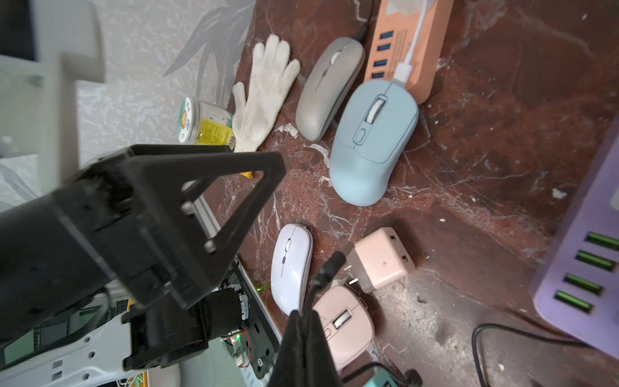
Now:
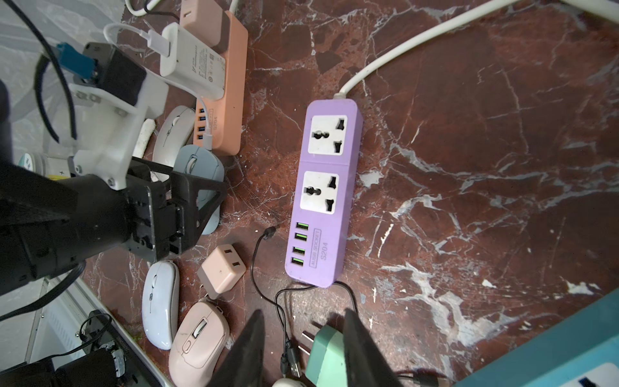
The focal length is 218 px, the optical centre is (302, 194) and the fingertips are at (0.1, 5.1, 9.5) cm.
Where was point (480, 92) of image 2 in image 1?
out of view
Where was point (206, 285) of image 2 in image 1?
[358, 273]
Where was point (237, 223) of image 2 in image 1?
[406, 202]
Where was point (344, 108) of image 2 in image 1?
out of view
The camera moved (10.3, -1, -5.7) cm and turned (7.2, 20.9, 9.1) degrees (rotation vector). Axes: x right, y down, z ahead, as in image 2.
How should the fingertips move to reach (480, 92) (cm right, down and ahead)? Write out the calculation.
In image 1: out of view, so can't triangulate
Estimated depth ≈ 18.0 cm
Right of the camera ≈ 14.8 cm
Down from the camera ≈ -7.9 cm
Offset = (right, down, depth) - fingertips = (14.8, -7.9, 18.0) - (0.1, 5.1, 9.5) = (14.7, -13.0, 8.5) cm
Between the fingers? no
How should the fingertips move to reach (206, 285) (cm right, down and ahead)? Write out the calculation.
In image 1: (358, 273)
Lens distortion: small
With the camera's turn undone = (358, 273) rotated by (-7.2, -20.9, -9.1) degrees = (292, 298)
Parallax in x = 292 - 206 = 86 px
Pixels from centre = 292 - 302 = -10 px
Depth = (focal length × move right - pixels from centre × move ahead) / parallax = (218 × 10.3 - (-10) × (-5.7)) / 86 = (2245.4 - 57) / 86 = 2188.4 / 86 = 25.4 cm
Right of the camera ≈ -11.2 cm
Down from the camera ≈ 9.9 cm
Offset = (right, down, depth) - fingertips = (-11.2, 9.9, 25.4) - (0.1, 5.1, 9.5) = (-11.3, 4.8, 15.9) cm
Between the fingers? no
